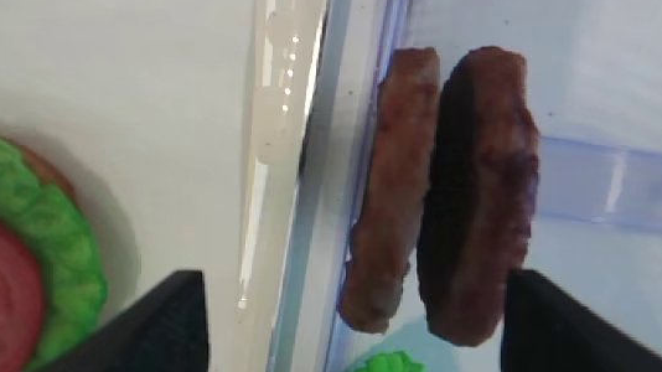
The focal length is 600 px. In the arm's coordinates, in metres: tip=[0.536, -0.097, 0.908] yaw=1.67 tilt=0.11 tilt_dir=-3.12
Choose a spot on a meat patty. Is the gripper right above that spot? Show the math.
Meat patty: pixel (384, 232)
Where the gripper would land: (352, 251)
Gap right in the picture: about 0.008 m
Gap up in the picture: about 0.005 m
Picture right, in the arm's axes = (cos(yaw), sin(yaw)) = (cos(1.67), sin(1.67)) = (-0.099, 0.995)
Picture up, in the arm's axes = (-sin(yaw), cos(yaw)) = (-0.995, -0.099)
Move = gap right * picture right + gap up * picture up = 0.008 * (-0.099, 0.995) + 0.005 * (-0.995, -0.099) = (-0.006, 0.007) m
New position = tip + move = (0.536, -0.097) + (-0.006, 0.007) = (0.530, -0.090) m
Distance to move = sqrt((-0.006)^2 + 0.007^2) = 0.009 m
Lined up (within 0.02 m)? 0.009 < 0.02, so yes
